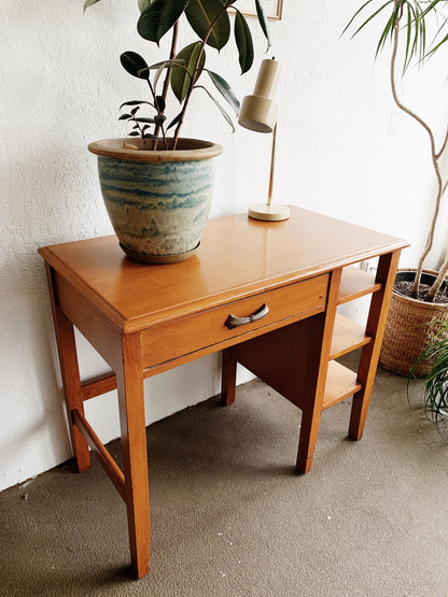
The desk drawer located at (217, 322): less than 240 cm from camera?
yes
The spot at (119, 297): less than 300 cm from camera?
yes
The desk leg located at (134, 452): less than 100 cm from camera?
no
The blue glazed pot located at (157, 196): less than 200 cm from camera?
yes
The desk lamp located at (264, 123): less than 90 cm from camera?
no
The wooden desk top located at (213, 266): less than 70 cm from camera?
no
